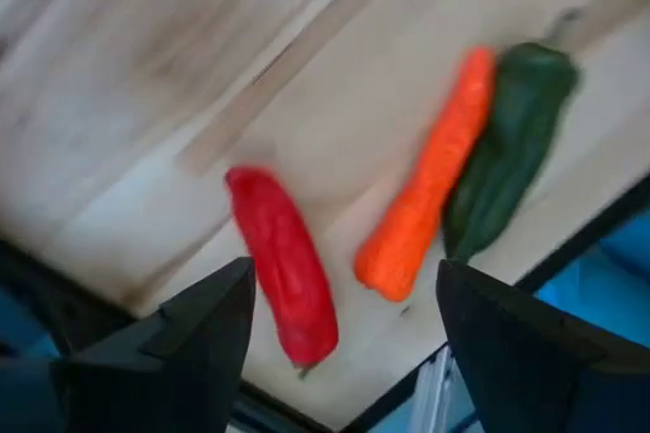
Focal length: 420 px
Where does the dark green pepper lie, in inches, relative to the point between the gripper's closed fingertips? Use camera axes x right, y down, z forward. (3.8, -3.3, 3.5)
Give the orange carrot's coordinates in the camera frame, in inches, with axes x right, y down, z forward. (1.6, 1.1, 8.9)
